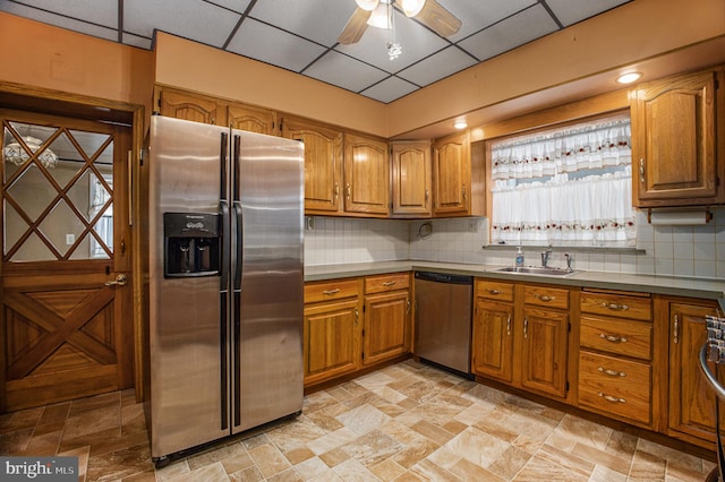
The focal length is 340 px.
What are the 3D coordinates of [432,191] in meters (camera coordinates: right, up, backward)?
(0.71, 0.50, -3.53)

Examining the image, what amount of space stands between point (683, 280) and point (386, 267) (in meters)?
2.05

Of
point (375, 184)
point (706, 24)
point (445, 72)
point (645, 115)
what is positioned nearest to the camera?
point (706, 24)

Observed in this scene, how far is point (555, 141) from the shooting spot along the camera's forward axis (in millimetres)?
2941

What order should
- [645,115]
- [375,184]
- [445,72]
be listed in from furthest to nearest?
[375,184], [445,72], [645,115]

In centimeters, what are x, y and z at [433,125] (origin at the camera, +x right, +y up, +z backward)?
(65, 107, -317)

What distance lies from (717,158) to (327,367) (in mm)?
2849

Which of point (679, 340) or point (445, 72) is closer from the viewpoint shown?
point (679, 340)

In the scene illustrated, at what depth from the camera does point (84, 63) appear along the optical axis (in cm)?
240

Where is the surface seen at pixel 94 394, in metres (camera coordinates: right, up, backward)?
(-2.07, -1.19, -2.66)

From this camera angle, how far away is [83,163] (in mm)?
2648

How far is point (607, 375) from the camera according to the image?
2164 millimetres

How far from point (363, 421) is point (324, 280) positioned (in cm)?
102

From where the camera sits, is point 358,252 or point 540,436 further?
point 358,252

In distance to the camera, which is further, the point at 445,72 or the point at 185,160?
the point at 445,72

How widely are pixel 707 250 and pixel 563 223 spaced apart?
894 mm

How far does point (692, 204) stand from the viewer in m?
2.07

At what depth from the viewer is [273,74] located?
2814 millimetres

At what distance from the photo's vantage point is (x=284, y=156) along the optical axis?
2207 millimetres

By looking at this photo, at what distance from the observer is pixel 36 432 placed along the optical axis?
2.13 meters

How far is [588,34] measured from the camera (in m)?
2.19

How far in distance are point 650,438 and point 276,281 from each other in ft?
8.02

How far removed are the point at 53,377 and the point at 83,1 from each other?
8.35ft
